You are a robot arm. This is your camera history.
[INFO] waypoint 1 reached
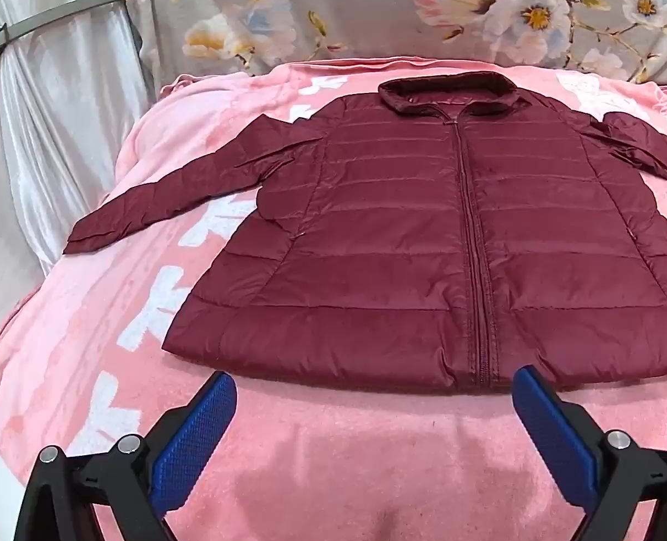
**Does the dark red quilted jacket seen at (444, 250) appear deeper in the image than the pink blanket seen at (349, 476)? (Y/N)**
Y

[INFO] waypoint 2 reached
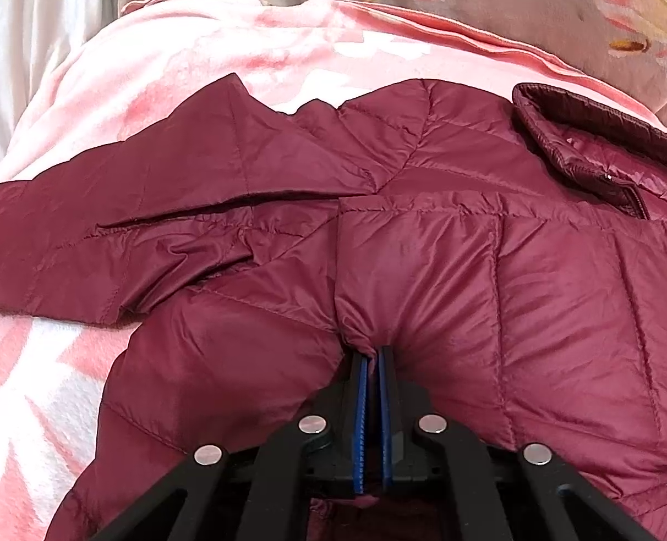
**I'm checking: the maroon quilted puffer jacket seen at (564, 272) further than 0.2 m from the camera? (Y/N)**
N

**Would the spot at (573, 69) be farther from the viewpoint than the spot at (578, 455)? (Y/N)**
Y

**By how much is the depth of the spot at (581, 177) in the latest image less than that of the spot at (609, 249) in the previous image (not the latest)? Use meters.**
0.065

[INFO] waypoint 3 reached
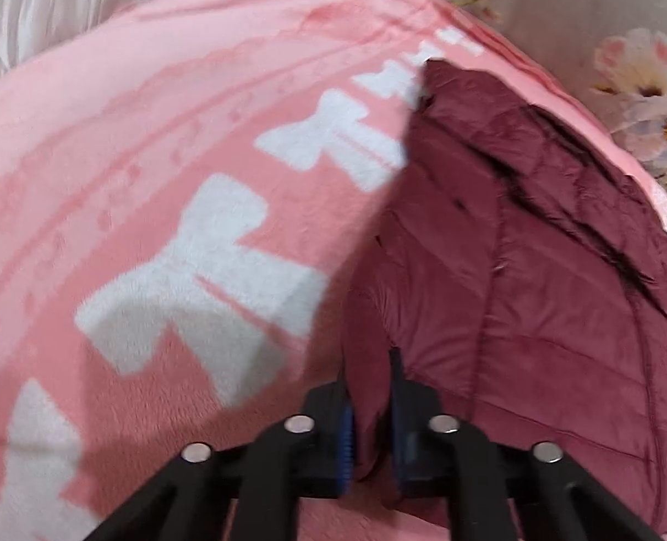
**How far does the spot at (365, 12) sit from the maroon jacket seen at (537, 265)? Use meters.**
0.401

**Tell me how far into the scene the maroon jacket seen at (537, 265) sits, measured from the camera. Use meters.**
0.197

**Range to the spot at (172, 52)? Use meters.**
0.249

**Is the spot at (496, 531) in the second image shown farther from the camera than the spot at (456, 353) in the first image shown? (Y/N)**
N

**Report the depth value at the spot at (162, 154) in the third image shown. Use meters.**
0.183

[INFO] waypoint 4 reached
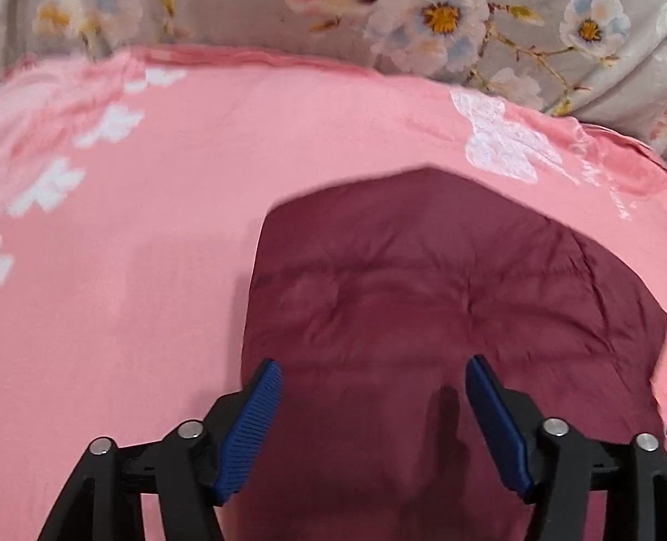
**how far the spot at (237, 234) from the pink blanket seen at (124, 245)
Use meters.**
0.108

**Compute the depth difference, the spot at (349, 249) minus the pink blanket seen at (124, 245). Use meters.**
-0.106

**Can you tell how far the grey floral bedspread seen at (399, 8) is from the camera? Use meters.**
0.410

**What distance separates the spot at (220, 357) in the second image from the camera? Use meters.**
0.107

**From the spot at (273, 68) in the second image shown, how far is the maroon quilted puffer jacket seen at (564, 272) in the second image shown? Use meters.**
0.303

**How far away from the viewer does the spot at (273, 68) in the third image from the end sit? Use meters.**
0.284

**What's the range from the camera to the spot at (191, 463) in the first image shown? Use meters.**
0.079

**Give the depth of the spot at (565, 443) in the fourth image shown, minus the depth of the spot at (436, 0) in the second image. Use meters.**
-0.244

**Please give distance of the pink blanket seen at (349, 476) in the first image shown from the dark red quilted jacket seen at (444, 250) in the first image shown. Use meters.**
0.187

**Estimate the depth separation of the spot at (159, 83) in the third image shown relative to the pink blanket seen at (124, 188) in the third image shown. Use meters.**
0.057

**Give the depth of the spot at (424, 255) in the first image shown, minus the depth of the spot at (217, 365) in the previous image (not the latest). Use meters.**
0.135

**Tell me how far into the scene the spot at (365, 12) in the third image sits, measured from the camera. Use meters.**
0.363

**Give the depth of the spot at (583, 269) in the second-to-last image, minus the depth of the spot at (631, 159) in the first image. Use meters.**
-0.097

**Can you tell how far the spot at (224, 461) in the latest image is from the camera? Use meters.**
0.066

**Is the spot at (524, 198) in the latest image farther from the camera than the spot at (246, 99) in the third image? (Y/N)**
Y

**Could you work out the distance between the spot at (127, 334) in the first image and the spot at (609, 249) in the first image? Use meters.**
0.480

